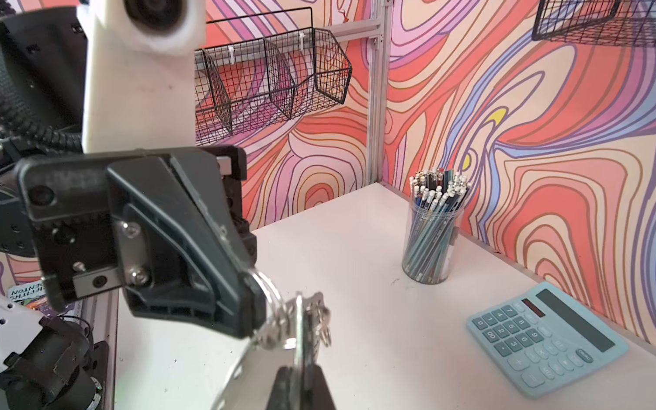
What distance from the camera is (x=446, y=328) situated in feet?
1.618

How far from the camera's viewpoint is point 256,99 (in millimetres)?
640

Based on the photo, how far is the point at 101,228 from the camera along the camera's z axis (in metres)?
0.125

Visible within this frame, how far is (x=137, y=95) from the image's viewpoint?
0.121 metres

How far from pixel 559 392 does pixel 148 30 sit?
564 mm

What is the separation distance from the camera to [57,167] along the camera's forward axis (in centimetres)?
10.0

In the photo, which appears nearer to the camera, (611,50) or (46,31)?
(46,31)

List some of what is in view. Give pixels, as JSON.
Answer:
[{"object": "key", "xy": [301, 317]}, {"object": "band", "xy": [249, 376]}]

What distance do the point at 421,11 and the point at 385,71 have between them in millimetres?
147

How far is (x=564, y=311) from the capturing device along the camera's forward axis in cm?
47.6

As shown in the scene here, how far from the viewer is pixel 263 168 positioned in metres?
0.743

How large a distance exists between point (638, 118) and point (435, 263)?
316 mm

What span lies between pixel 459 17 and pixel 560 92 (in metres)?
0.221

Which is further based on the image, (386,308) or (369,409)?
(386,308)

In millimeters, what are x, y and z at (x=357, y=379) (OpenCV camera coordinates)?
(40, 237, 426)

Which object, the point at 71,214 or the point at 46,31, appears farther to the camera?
the point at 46,31

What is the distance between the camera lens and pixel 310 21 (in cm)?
64.4

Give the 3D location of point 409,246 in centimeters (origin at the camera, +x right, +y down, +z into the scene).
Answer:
(14.7, 7.4, 56.6)
